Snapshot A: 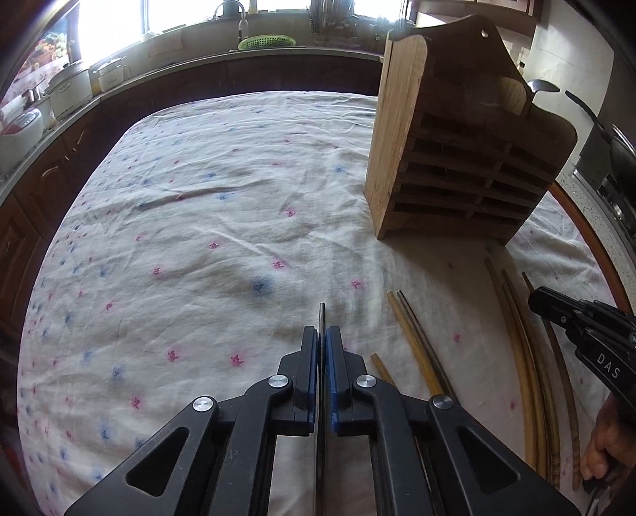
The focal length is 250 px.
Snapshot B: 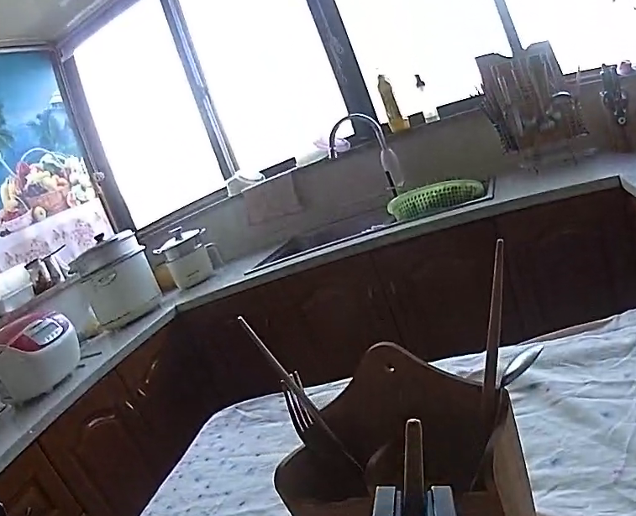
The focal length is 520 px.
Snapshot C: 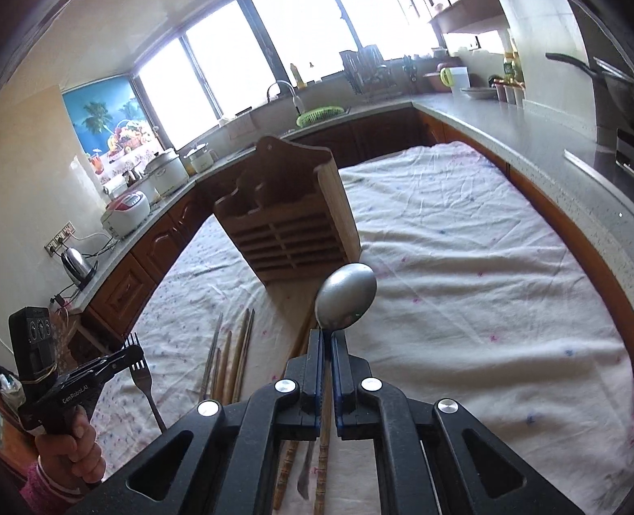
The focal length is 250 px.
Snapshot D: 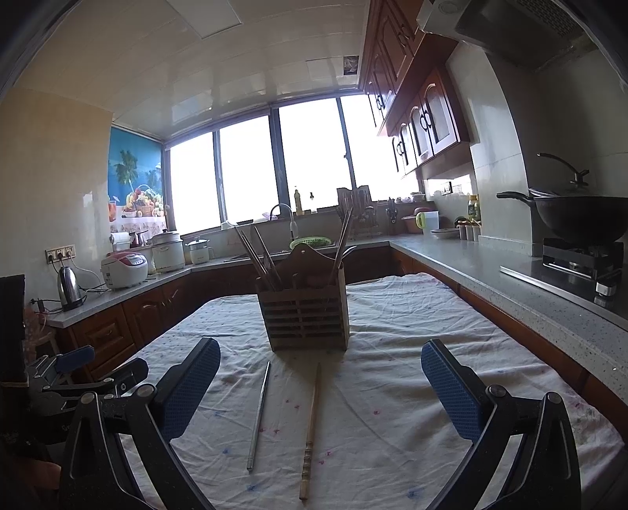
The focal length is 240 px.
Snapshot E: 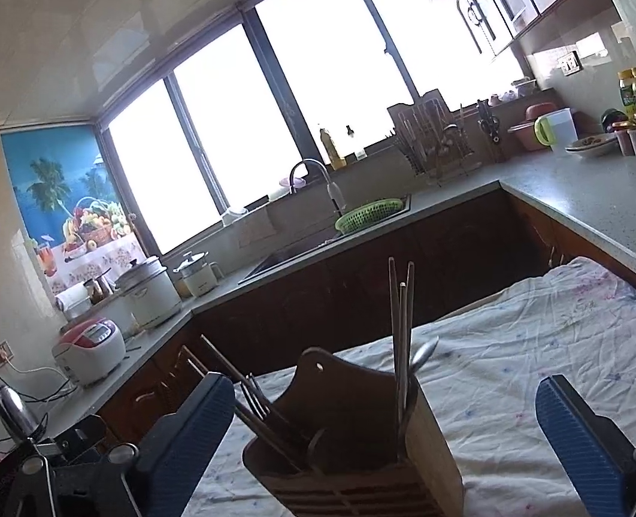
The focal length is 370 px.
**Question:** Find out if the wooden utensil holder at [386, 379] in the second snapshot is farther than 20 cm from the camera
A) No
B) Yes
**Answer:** B) Yes

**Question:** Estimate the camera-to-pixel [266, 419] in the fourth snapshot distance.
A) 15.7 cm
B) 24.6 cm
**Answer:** B) 24.6 cm

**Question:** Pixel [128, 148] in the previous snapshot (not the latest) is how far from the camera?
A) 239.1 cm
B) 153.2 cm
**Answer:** B) 153.2 cm

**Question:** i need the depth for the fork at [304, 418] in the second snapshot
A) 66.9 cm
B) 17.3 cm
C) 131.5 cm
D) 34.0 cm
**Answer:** D) 34.0 cm

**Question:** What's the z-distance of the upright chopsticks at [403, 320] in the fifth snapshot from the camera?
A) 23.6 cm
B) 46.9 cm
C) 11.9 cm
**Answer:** A) 23.6 cm

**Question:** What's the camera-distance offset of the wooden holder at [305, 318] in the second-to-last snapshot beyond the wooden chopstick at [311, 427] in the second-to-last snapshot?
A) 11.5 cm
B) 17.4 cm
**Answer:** B) 17.4 cm

